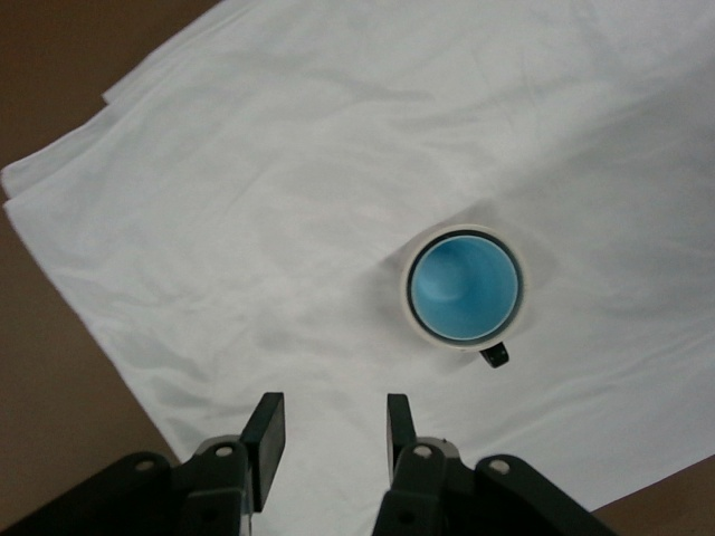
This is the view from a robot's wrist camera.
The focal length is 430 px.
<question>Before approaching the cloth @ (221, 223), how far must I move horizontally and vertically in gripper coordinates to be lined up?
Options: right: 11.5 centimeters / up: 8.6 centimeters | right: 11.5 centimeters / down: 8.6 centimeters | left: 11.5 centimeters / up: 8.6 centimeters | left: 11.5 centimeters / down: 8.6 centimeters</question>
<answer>left: 11.5 centimeters / up: 8.6 centimeters</answer>
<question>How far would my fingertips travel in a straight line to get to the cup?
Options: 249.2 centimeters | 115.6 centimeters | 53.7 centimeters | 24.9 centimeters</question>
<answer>24.9 centimeters</answer>
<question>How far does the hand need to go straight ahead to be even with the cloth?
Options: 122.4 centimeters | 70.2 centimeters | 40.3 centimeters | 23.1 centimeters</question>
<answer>23.1 centimeters</answer>
